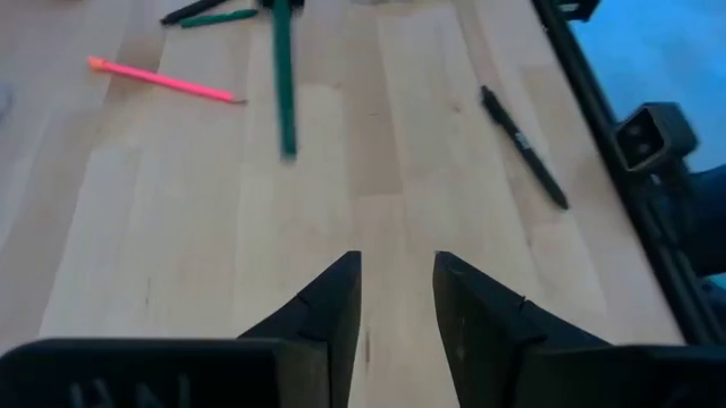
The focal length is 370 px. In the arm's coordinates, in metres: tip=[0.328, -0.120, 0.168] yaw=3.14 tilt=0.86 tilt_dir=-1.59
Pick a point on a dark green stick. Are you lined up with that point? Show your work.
Dark green stick: pixel (280, 71)
Going straight down, the gripper lands at: (376, 355)
Gap right in the picture ≈ -0.097 m
Gap up in the picture ≈ 0.278 m
Picture right, in the arm's axes = (cos(yaw), sin(yaw)) = (cos(3.14), sin(3.14)) = (-1.000, 0.002)
Picture up, in the arm's axes = (-sin(yaw), cos(yaw)) = (-0.002, -1.000)
Move = gap right * picture right + gap up * picture up = -0.097 * (-1.000, 0.002) + 0.278 * (-0.002, -1.000) = (0.096, -0.278) m
Goal = tip + move = (0.328, -0.120) + (0.096, -0.278) = (0.424, -0.398) m
Length of the move = sqrt(0.096^2 + (-0.278)^2) = 0.294 m
Lined up (within 0.02 m)? 0.294 >= 0.02, so no
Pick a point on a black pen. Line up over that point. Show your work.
Black pen: pixel (490, 102)
Going straight down, the gripper lands at: (376, 355)
Gap right in the picture ≈ 0.115 m
Gap up in the picture ≈ 0.231 m
Picture right, in the arm's axes = (cos(yaw), sin(yaw)) = (cos(3.14), sin(3.14)) = (-1.000, 0.002)
Picture up, in the arm's axes = (-sin(yaw), cos(yaw)) = (-0.002, -1.000)
Move = gap right * picture right + gap up * picture up = 0.115 * (-1.000, 0.002) + 0.231 * (-0.002, -1.000) = (-0.115, -0.231) m
Goal = tip + move = (0.328, -0.120) + (-0.115, -0.231) = (0.213, -0.351) m
Length of the move = sqrt((-0.115)^2 + (-0.231)^2) = 0.258 m
Lined up already (within 0.02 m)? 0.258 >= 0.02, so no
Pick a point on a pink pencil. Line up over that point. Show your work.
Pink pencil: pixel (99, 64)
Going straight down, the gripper lands at: (376, 355)
Gap right in the picture ≈ -0.289 m
Gap up in the picture ≈ 0.284 m
Picture right, in the arm's axes = (cos(yaw), sin(yaw)) = (cos(3.14), sin(3.14)) = (-1.000, 0.002)
Picture up, in the arm's axes = (-sin(yaw), cos(yaw)) = (-0.002, -1.000)
Move = gap right * picture right + gap up * picture up = -0.289 * (-1.000, 0.002) + 0.284 * (-0.002, -1.000) = (0.288, -0.285) m
Goal = tip + move = (0.328, -0.120) + (0.288, -0.285) = (0.616, -0.405) m
Length of the move = sqrt(0.288^2 + (-0.285)^2) = 0.405 m
Lined up already (within 0.02 m)? 0.405 >= 0.02, so no
